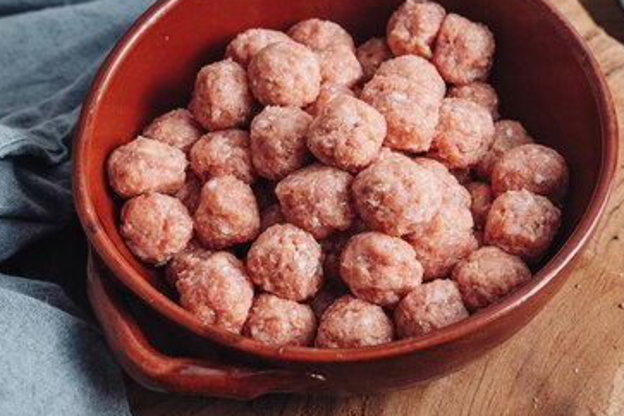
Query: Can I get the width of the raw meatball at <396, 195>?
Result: 3.2 centimetres
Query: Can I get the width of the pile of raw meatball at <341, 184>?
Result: 16.4 centimetres
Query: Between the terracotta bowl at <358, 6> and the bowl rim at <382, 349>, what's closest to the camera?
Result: The bowl rim
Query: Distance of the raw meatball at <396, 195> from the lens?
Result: 61.9 centimetres
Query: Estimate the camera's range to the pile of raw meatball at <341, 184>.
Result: 63.5 centimetres
